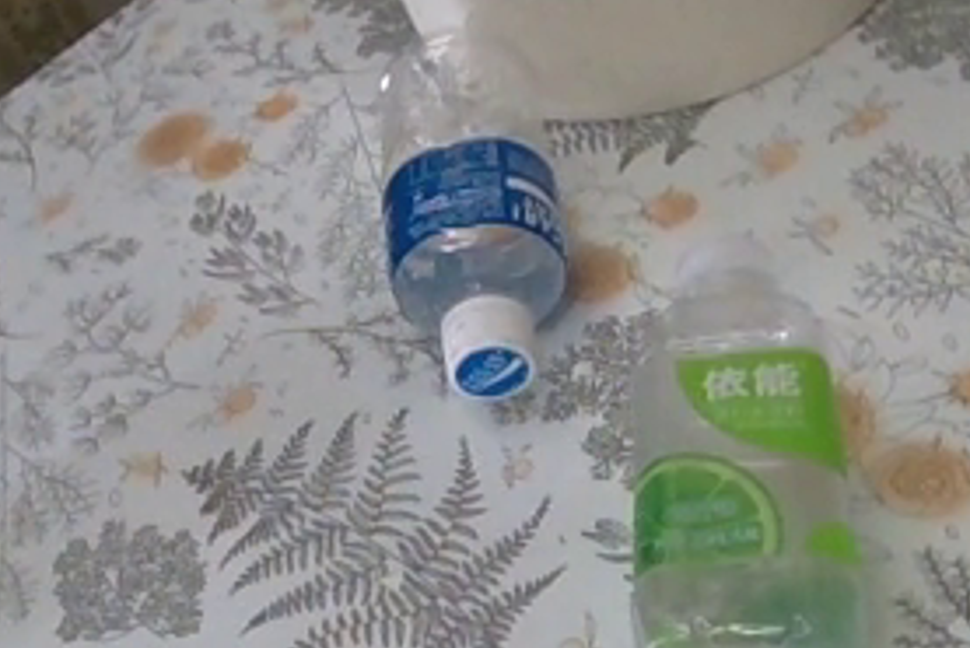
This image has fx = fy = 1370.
Suppose someone mistakenly exchanged the positions of the green label near (x=772, y=401) and the blue label near (x=474, y=183). Would the blue label near (x=474, y=183) end up on the left or right of the green label near (x=772, y=401) from this camera's view?
A) right
B) left
Answer: A) right
Suppose you stand behind the camera facing the same way. Which shoulder, right or left, is the green label near (x=772, y=401) closer to?
A) right
B) left
Answer: A) right
Would a line sliding down from the top of the photo reach the blue label near (x=474, y=183) before the green label near (x=772, y=401)?
A) no
B) yes
Answer: B) yes
